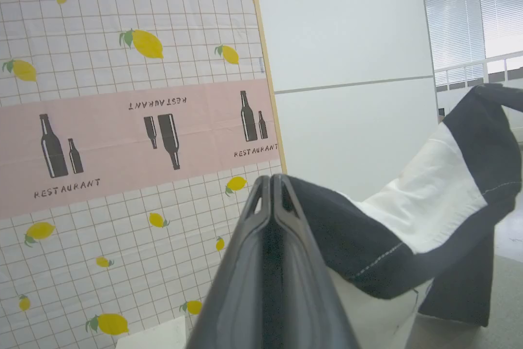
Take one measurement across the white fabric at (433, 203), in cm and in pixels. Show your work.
Physical size ≈ 6.3 cm
Opposite edges: (404, 170), (455, 229)
Size in pixels = √((455 - 404)² + (229 - 170)²) = 78 px
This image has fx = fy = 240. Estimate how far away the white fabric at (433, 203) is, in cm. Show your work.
Distance = focal length × physical size / size in pixels = 240 × 6.3 / 78 = 19.4 cm
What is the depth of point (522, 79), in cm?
262.5
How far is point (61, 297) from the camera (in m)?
0.70
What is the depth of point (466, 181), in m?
0.20
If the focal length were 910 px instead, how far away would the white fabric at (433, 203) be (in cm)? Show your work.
Distance = focal length × physical size / size in pixels = 910 × 6.3 / 78 = 73.5 cm
